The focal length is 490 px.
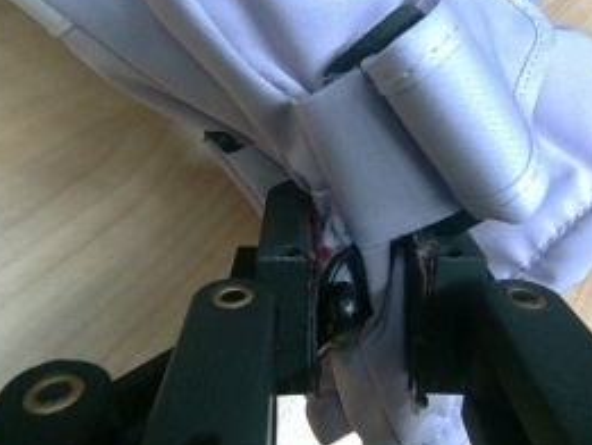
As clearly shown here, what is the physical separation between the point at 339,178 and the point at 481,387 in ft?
0.130

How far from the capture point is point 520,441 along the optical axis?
2.56 inches

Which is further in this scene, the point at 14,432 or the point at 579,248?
the point at 579,248

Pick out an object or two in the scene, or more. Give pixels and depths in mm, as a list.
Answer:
- strap [452, 103]: 71 mm

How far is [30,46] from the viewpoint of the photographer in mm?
173

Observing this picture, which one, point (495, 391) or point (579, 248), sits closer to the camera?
point (495, 391)

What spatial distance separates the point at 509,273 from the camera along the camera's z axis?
108mm

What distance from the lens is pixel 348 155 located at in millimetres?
80

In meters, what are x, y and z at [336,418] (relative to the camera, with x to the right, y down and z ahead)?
(0.008, 0.039, 0.100)

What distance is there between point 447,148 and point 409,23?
20 millimetres

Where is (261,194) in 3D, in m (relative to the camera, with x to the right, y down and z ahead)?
(-0.007, -0.006, 0.104)

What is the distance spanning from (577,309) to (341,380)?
156mm

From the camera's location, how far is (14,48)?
17.1cm

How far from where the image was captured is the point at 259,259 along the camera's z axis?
0.079m

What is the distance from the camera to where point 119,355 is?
148 millimetres

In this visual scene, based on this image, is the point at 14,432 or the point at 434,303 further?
the point at 434,303

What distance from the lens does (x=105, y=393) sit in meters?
0.058

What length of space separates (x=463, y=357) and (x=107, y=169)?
0.131m
